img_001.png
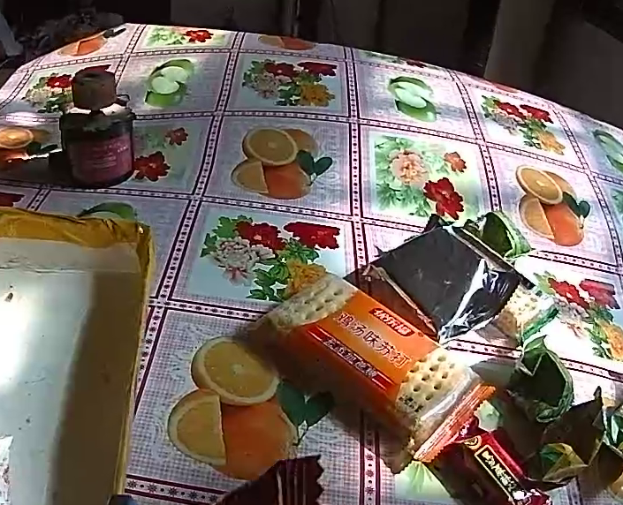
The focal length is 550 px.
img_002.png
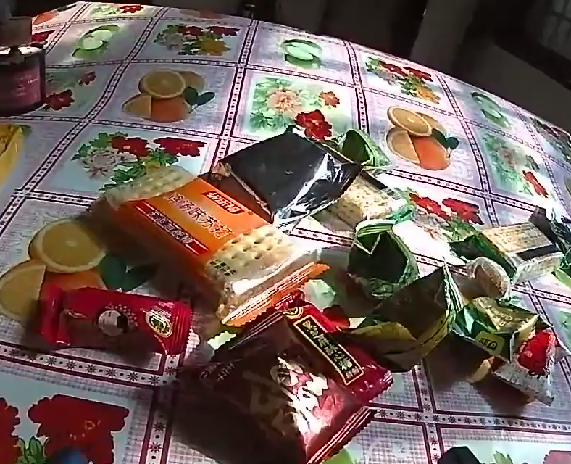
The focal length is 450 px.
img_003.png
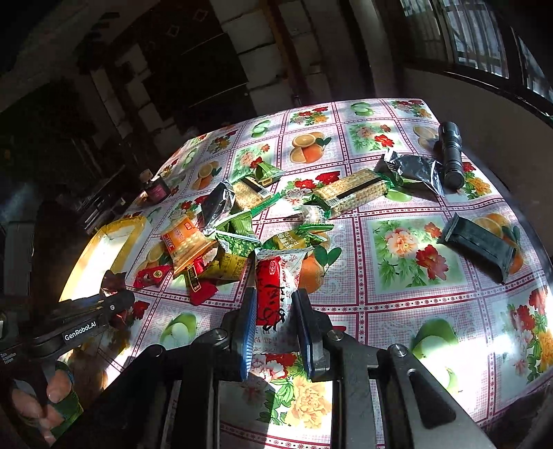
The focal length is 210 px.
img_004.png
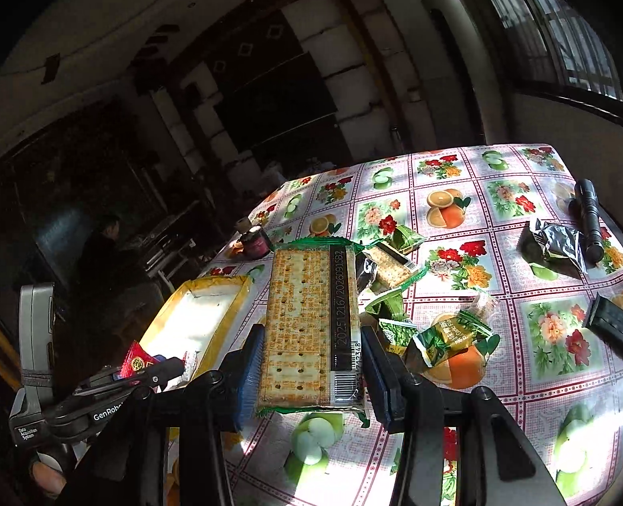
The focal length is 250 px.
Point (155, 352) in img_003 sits 6 cm from the camera.
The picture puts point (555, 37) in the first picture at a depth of 196 cm.
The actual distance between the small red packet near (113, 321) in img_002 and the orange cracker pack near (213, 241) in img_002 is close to 7 cm.
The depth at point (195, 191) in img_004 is 313 cm.
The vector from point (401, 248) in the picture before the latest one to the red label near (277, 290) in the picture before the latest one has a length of 16 cm.
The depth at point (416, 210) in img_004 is 39 cm.
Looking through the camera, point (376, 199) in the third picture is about 26 cm away.
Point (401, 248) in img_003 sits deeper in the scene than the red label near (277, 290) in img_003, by 8 cm.
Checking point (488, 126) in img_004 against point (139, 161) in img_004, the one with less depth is point (488, 126) in img_004.
